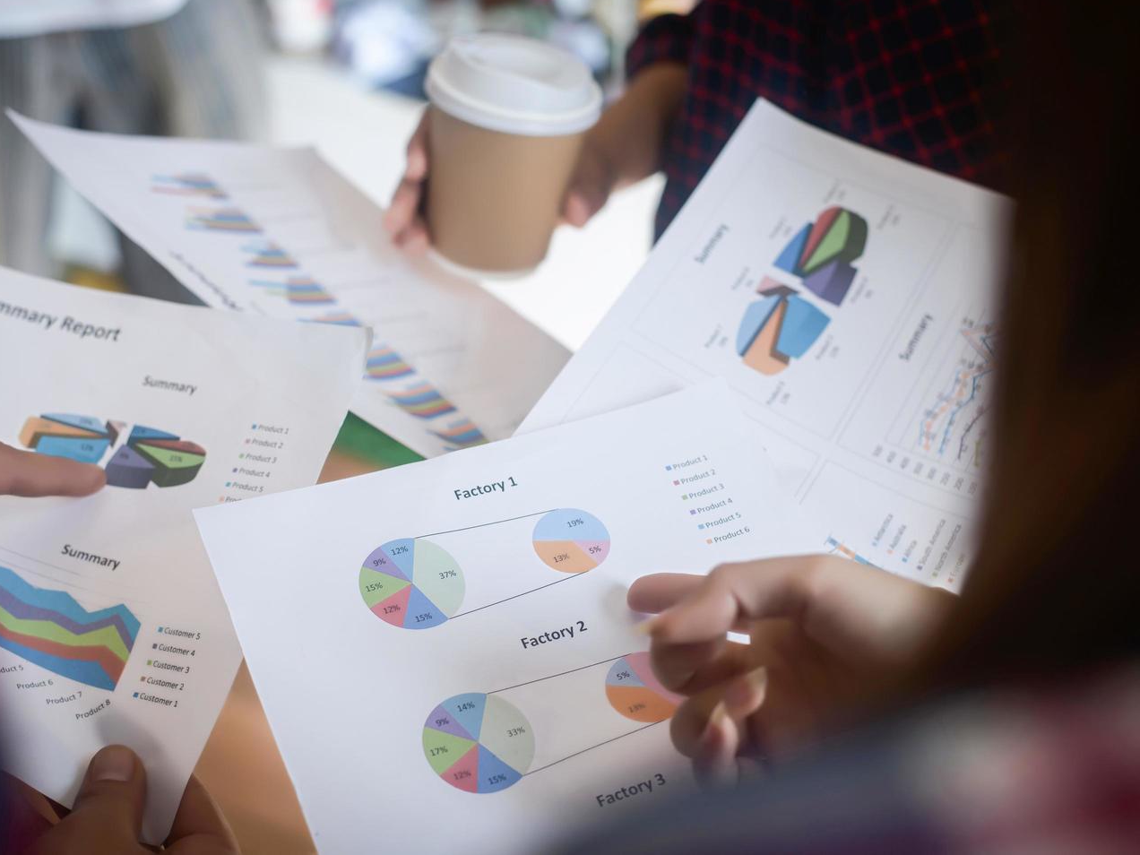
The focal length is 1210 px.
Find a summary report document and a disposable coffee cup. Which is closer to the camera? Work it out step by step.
Summary report document: at (120, 547), depth ≈ 52.6 cm
Disposable coffee cup: at (503, 148), depth ≈ 62.3 cm
Depths: 52.6 < 62.3
Answer: summary report document
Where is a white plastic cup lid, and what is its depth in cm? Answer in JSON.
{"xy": [513, 85], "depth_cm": 60.1}
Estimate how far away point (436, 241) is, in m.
0.705
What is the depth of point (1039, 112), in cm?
26.3
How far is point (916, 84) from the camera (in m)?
0.684
